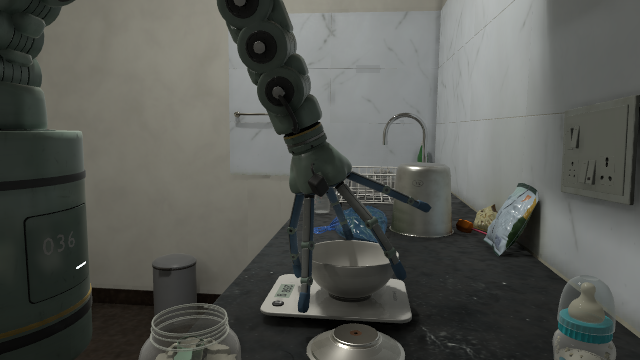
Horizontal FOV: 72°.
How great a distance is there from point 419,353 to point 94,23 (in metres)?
2.83

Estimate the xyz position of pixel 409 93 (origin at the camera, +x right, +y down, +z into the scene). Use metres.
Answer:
(0.508, -0.491, 2.495)

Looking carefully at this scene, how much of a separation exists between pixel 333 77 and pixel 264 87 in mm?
2007

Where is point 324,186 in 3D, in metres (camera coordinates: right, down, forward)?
(0.006, 0.008, 0.565)

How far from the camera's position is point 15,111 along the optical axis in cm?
59.2

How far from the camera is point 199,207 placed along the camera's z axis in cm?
272.0

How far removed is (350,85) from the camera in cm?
252.6

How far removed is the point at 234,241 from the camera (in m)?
2.72

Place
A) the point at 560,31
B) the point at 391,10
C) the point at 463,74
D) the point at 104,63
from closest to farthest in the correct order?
the point at 560,31 < the point at 463,74 < the point at 391,10 < the point at 104,63

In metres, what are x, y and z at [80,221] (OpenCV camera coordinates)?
(-0.362, 0.063, 0.664)

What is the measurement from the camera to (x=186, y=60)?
103.32 inches

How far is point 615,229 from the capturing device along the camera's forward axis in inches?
26.39

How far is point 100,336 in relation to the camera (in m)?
2.40

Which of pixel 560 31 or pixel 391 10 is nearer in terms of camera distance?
pixel 560 31

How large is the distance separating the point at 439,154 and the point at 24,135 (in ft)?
6.77

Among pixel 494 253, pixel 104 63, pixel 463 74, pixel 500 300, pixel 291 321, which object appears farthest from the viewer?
pixel 104 63

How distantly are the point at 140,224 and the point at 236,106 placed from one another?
973 millimetres

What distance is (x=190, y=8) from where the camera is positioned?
2587mm

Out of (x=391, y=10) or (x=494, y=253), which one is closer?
(x=494, y=253)

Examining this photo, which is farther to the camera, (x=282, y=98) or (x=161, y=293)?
(x=161, y=293)

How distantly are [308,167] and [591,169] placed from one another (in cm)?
47.5

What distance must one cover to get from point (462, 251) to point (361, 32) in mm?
1778

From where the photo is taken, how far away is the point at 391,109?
251.6 cm
